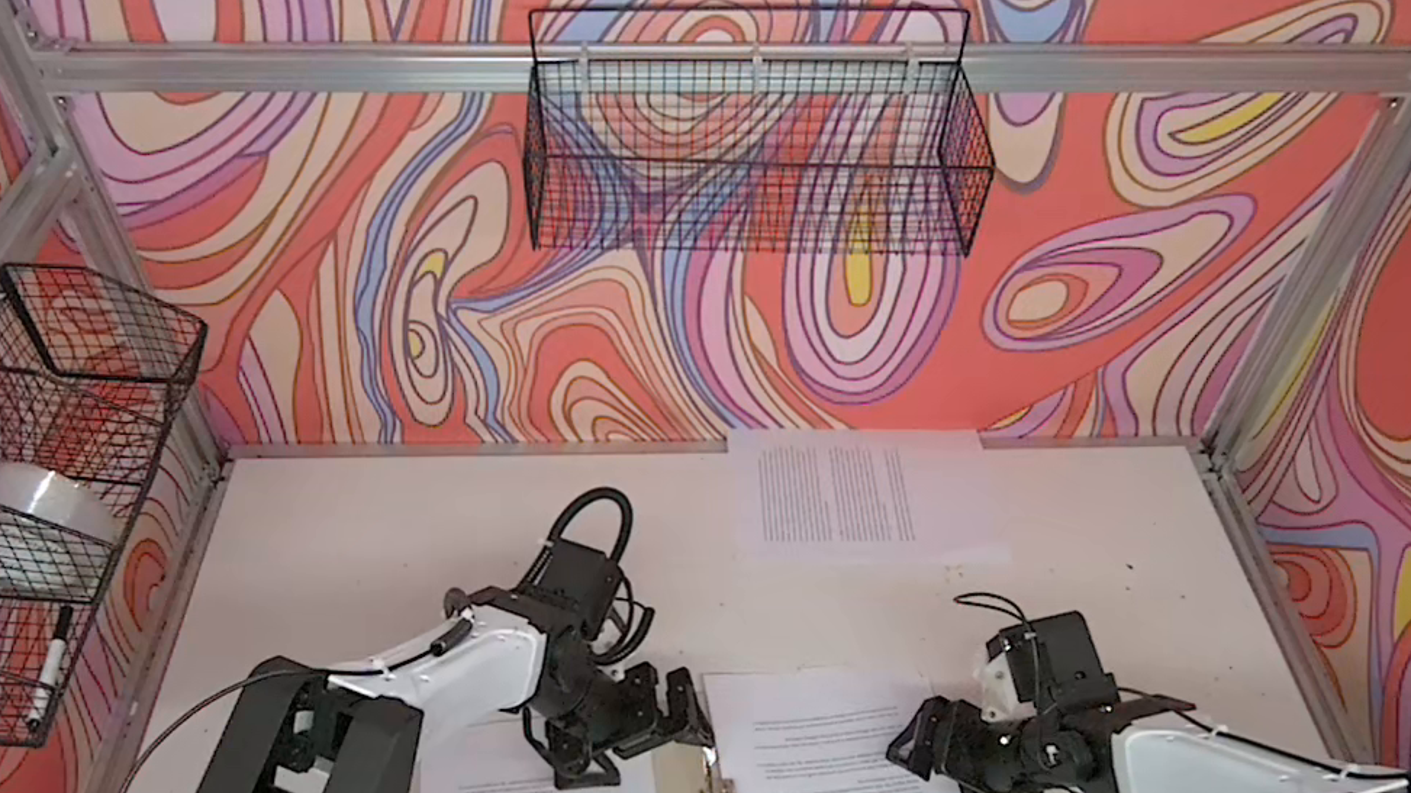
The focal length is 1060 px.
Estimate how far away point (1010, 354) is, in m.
1.19
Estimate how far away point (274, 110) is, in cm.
96.5
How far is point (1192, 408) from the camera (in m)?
1.27
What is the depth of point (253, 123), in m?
0.97
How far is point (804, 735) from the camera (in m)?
0.99
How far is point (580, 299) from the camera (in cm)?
112.5
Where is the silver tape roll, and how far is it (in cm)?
(23, 528), 71.1 cm
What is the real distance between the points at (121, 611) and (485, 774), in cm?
43.1
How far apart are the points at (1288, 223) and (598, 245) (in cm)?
69.8
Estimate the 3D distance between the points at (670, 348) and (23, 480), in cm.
65.6
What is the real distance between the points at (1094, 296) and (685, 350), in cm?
44.5
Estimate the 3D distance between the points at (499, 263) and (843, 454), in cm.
44.4
